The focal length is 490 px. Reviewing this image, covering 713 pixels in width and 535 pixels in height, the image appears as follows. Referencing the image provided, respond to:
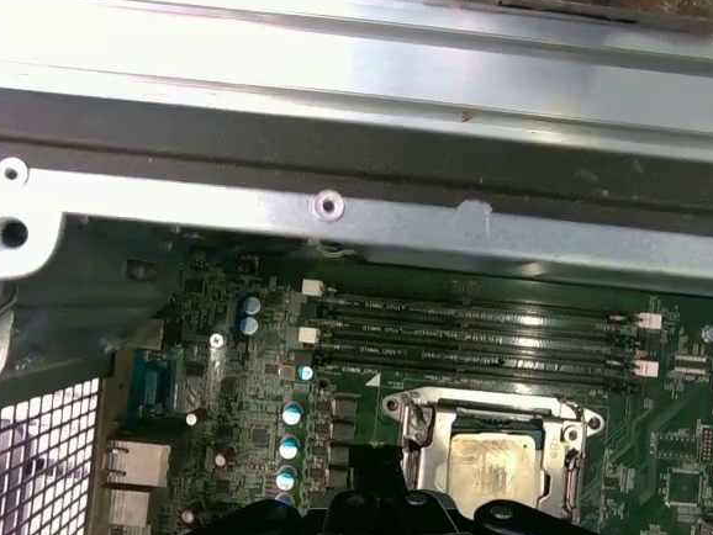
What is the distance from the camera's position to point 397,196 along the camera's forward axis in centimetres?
7.7

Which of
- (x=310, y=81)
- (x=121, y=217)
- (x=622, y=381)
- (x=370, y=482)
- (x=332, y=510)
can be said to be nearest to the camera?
(x=121, y=217)

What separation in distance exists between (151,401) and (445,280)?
0.466 feet

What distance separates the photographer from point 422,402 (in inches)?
8.71

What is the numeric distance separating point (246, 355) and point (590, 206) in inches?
6.85

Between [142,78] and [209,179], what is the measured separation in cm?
21.1

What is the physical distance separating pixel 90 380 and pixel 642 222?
0.587ft

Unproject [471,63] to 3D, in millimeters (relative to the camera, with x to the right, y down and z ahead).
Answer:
(61, -108, 261)

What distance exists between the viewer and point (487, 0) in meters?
0.26

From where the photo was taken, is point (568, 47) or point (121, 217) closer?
point (121, 217)

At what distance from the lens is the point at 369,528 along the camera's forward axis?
9.8 centimetres

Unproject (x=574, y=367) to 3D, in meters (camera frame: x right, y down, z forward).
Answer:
(0.100, 0.046, 0.226)

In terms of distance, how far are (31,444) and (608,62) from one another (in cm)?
30.9

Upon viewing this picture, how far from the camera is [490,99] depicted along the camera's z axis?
10.27 inches

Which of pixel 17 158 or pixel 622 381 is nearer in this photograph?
pixel 17 158

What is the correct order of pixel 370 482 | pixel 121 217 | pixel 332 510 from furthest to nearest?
pixel 370 482 → pixel 332 510 → pixel 121 217

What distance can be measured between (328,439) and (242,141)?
17.2cm

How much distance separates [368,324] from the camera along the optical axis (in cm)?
22.2

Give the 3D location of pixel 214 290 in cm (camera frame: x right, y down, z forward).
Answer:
(-6.5, 1.0, 22.2)

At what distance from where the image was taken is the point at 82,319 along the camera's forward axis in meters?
0.12

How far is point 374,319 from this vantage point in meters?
0.22

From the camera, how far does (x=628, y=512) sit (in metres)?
0.23

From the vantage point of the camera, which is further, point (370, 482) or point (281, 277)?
point (281, 277)
